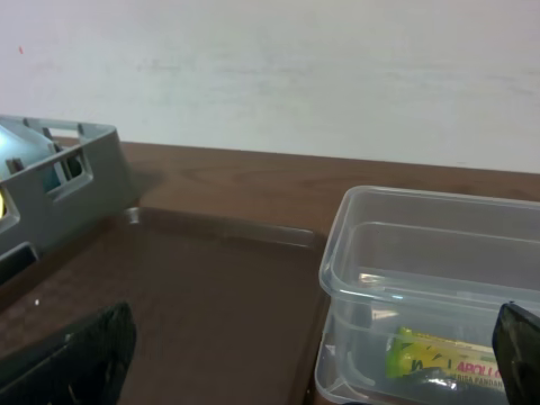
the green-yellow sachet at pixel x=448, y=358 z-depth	10.3 inches
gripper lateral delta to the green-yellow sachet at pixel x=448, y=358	right: 3.9 inches
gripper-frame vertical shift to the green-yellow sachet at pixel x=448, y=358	down: 5.6 inches
